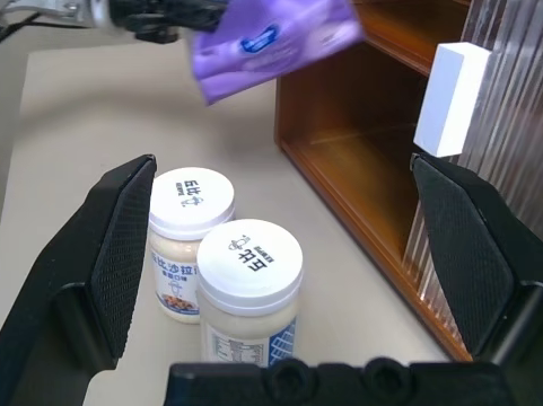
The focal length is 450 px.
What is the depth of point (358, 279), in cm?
33.4
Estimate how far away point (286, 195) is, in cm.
41.9
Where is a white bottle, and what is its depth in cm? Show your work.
Position in the image: (192, 197)
Opposite edges: (178, 319), (197, 168)
Apparent size = √((197 − 178)² + (319 − 168)²) = 152 px
Physical size ≈ 9.8 cm
Distance = focal length × physical size ÷ apparent size = 450 × 9.8 ÷ 152 = 29.0 cm
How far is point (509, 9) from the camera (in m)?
0.20
